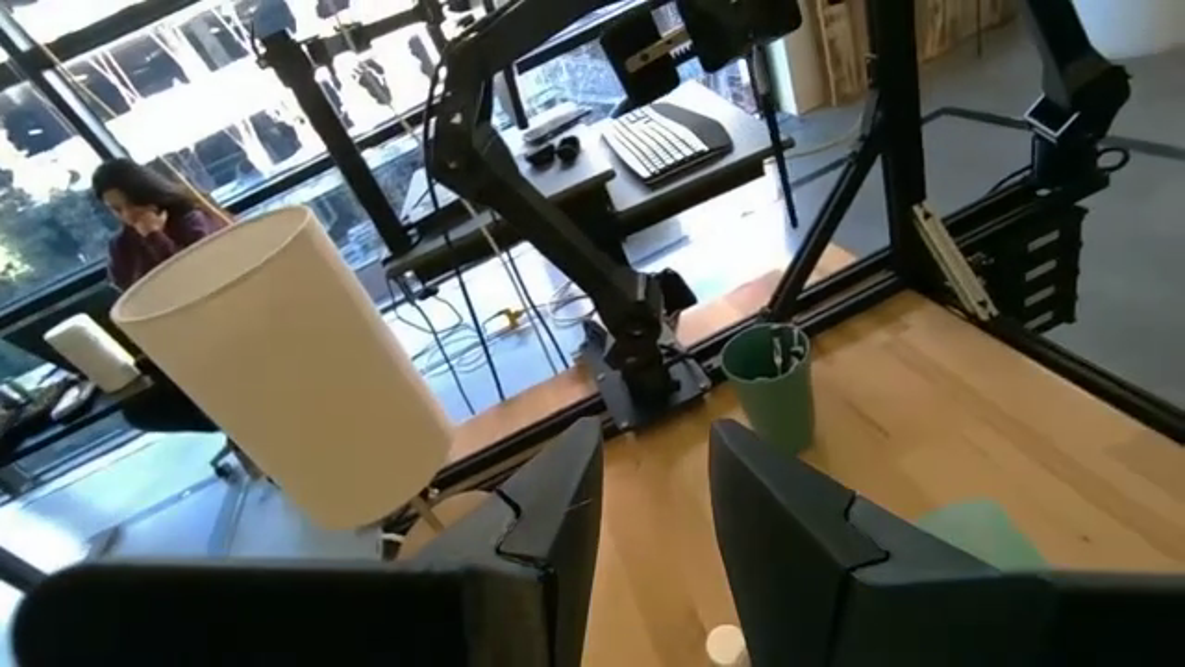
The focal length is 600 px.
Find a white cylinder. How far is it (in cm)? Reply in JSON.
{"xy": [280, 362], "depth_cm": 43.4}
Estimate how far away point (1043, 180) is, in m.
0.773
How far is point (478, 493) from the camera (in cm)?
71.4
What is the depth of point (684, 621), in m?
0.531
